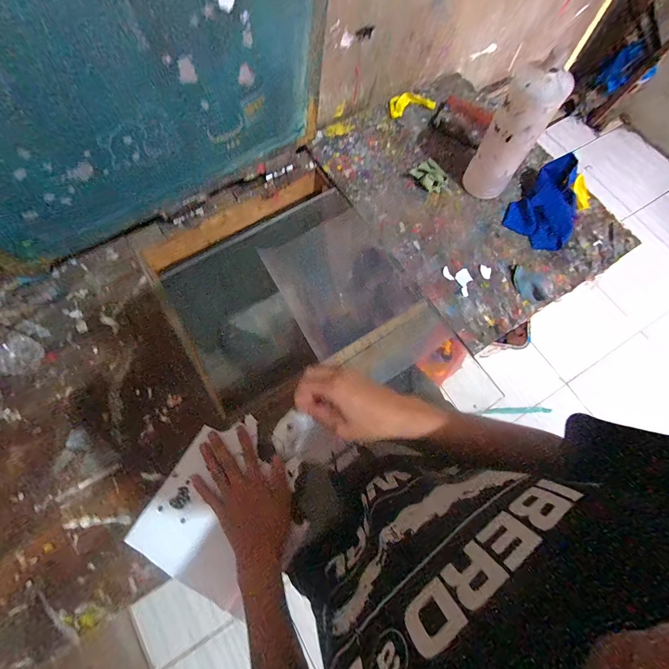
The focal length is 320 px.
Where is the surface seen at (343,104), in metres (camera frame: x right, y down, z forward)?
(0.020, -0.497, 0.699)

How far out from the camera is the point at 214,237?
0.663 m

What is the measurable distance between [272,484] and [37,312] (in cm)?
48.5

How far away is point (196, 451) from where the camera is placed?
1.581 ft

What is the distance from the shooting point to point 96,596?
43.0cm

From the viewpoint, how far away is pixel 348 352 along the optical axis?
543 mm

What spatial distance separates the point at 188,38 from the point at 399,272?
0.449m

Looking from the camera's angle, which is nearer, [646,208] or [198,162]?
[198,162]

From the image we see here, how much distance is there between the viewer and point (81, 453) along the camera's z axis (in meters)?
0.485

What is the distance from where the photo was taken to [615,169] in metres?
1.734

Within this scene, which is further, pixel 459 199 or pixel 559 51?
pixel 459 199

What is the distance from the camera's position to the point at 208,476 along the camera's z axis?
470 mm

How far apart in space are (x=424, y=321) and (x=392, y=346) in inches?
2.90

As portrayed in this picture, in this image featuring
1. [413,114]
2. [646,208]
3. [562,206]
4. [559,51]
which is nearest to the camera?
[559,51]

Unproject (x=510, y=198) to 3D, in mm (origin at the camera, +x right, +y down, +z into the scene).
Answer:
(360, -277, 660)

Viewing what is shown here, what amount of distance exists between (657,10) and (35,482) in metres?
2.420

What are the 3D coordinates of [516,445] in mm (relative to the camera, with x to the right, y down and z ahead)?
(201, 123, 357)

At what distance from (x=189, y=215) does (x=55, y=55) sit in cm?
25.6

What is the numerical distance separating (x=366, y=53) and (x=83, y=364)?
0.767 meters

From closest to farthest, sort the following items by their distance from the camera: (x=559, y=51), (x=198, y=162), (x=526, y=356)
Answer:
(x=559, y=51)
(x=198, y=162)
(x=526, y=356)

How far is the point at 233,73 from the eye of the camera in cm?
46.4

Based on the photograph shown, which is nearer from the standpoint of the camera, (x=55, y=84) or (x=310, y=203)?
(x=55, y=84)

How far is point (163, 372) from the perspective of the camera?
52.7 centimetres
